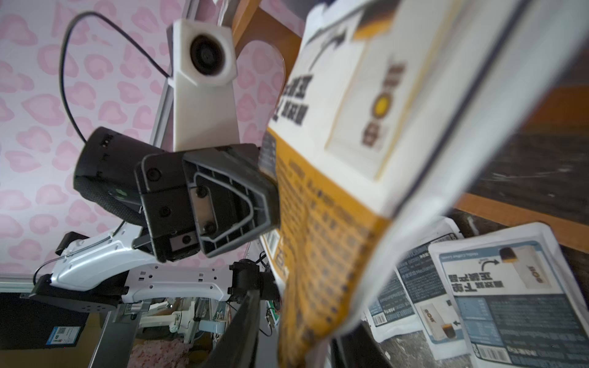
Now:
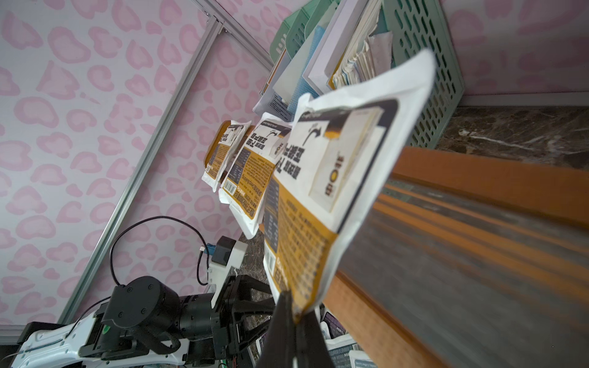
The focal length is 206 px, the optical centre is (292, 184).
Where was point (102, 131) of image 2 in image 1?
[120, 76]
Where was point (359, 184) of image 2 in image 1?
moved
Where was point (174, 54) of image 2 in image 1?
out of view
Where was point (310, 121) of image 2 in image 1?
moved
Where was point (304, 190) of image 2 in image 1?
moved
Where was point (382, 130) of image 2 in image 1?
moved
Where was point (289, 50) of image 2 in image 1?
out of view
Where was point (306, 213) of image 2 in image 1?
moved
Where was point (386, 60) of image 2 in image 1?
out of view
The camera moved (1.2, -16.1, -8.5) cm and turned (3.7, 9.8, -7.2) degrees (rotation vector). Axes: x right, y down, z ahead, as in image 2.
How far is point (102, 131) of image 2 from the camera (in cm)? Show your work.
Same point in image 1: (120, 76)
Lens distortion: small, but non-square pixels can throw off triangulation
Depth ≈ 57.4 cm
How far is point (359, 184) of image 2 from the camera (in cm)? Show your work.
Same point in image 1: it moved, so can't triangulate
Depth ≈ 6.2 cm
